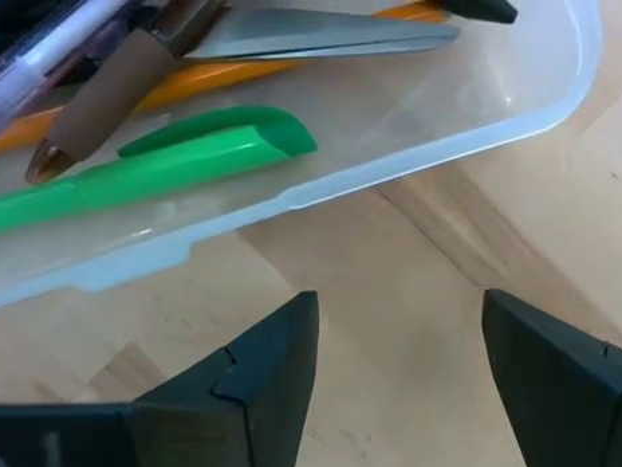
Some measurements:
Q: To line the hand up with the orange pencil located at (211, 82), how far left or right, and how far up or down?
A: left: 2.2 inches, up: 2.1 inches
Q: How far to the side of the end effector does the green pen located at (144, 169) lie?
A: left: 2.8 inches
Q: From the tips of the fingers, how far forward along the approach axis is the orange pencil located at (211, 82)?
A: 1.3 inches
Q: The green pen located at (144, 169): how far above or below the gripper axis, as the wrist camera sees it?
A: up: 1.3 inches
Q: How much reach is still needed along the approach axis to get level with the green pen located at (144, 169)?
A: 0.8 inches
